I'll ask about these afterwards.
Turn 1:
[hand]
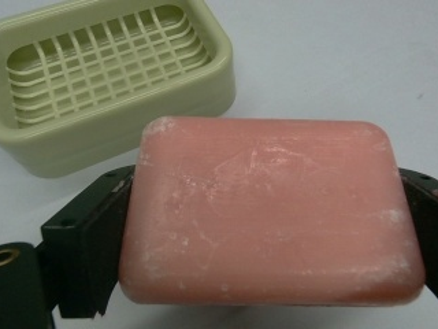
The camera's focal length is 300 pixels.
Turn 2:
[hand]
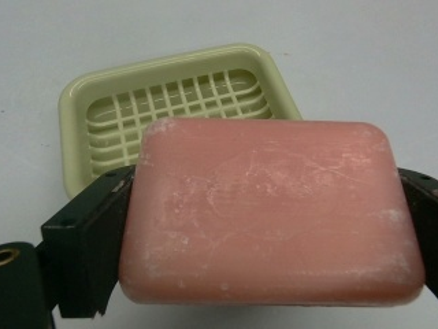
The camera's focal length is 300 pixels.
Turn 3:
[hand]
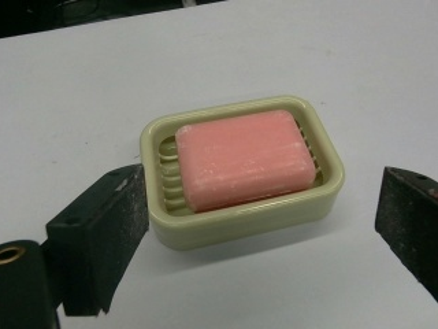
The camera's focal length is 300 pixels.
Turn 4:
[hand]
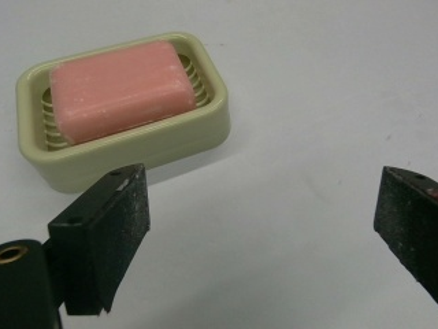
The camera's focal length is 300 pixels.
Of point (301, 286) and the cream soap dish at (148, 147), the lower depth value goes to point (301, 286).
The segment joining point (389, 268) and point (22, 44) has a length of 32.4 cm.
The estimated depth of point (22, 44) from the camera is 26.0 cm.
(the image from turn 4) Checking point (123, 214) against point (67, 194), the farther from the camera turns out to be point (67, 194).
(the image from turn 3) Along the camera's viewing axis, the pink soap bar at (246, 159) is 16.9 cm out.
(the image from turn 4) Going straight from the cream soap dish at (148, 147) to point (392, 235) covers 13.4 cm.
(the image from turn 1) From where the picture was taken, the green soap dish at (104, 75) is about 16.3 cm away.
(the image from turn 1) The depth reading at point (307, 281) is 6.7 cm.
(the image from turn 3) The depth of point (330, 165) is 18.2 cm.
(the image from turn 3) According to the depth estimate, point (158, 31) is 31.3 cm from the camera.
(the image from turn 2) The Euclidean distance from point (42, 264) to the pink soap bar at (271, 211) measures 5.2 cm.
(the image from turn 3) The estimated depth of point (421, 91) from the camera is 25.7 cm.
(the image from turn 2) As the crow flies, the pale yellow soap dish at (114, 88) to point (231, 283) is 14.2 cm.
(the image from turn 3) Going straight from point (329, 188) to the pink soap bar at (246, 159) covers 5.2 cm.
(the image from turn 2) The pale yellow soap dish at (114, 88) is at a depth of 17.2 cm.
